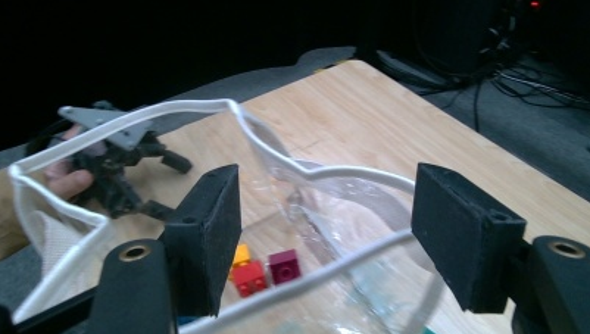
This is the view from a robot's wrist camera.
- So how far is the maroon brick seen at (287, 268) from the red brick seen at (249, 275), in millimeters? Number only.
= 40
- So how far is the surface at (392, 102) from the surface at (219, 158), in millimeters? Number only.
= 312
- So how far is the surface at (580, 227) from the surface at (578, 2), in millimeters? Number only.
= 1704
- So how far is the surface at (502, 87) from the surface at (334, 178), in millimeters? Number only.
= 1858
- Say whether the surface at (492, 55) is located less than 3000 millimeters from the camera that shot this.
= Yep
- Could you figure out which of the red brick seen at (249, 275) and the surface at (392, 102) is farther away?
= surface at (392, 102)
